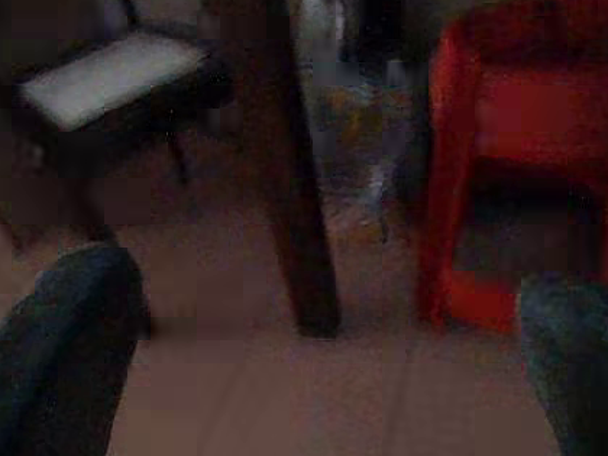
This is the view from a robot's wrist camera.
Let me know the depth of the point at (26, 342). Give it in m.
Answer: It's about 0.068 meters away.
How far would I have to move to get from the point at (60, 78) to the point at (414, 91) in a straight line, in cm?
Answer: I'd say 60.5 centimeters.
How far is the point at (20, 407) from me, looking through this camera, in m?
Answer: The depth is 0.061 meters.
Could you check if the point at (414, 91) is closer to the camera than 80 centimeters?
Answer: No.
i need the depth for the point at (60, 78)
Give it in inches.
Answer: About 39.7 inches.
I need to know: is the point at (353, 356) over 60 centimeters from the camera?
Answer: Yes.
